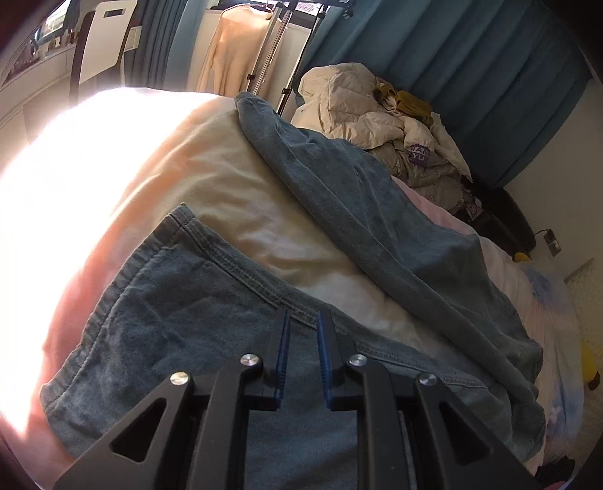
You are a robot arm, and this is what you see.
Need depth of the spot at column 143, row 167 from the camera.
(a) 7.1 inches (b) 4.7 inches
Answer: a
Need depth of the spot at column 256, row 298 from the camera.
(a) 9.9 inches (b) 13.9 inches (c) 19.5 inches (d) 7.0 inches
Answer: d
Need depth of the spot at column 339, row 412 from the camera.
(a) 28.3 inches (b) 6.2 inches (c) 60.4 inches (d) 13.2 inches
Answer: b
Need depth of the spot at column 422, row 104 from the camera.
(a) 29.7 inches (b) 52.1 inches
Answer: a
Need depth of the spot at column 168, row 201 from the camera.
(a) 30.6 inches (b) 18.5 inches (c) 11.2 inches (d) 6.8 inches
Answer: d
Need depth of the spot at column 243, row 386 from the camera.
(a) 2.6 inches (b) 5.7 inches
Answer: a
